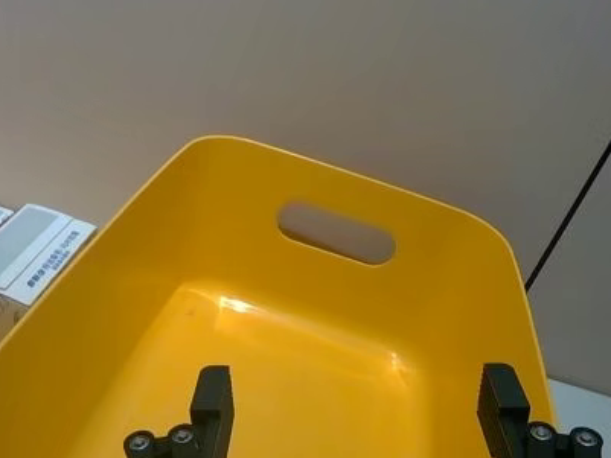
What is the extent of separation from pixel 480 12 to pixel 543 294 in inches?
7.76

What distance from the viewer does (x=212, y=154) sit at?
0.370 metres

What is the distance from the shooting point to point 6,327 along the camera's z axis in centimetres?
24.3

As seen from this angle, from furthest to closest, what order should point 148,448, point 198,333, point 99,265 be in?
point 198,333, point 99,265, point 148,448

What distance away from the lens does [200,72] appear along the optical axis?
376mm

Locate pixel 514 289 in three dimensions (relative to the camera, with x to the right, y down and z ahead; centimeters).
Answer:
(11.4, 3.3, 32.3)

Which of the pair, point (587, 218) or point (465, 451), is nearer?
point (465, 451)

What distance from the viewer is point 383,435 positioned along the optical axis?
14.22 inches

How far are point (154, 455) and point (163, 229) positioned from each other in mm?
217

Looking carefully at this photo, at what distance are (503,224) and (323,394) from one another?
162 mm

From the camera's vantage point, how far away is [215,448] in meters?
0.147

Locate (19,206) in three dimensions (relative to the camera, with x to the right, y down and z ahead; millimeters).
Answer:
(-213, -17, 451)

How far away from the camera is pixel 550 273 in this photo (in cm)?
40.4

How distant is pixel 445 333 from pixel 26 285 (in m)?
0.256

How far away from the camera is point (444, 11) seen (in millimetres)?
334

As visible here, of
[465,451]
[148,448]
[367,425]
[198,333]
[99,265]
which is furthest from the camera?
[198,333]

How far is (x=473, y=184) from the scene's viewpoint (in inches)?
15.07

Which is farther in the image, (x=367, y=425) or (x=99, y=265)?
(x=367, y=425)

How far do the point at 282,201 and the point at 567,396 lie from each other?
0.261 metres

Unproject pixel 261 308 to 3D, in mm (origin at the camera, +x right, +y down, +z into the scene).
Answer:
(-31, 56, 420)

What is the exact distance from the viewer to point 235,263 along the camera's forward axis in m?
0.413

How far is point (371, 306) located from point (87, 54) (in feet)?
0.803

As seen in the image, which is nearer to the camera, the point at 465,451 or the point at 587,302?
the point at 465,451
